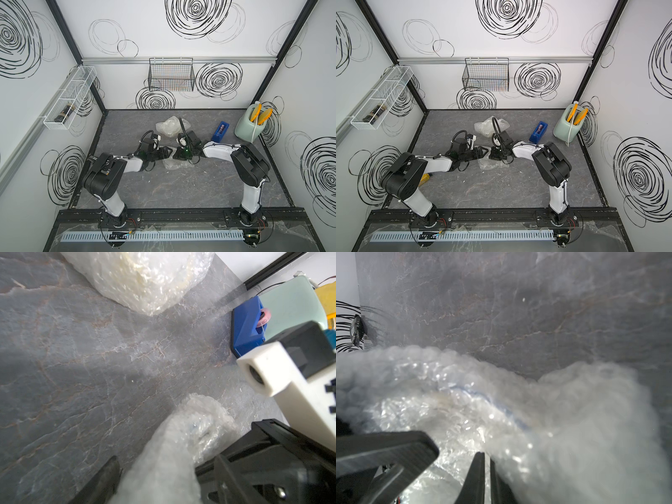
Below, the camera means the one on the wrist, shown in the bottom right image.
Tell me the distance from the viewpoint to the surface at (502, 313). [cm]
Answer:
11.2 cm.
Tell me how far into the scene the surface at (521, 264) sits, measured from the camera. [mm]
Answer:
99 mm.
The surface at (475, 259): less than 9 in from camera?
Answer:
Yes.
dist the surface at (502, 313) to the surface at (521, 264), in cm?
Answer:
3.1 cm.
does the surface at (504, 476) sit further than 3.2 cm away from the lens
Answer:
Yes.
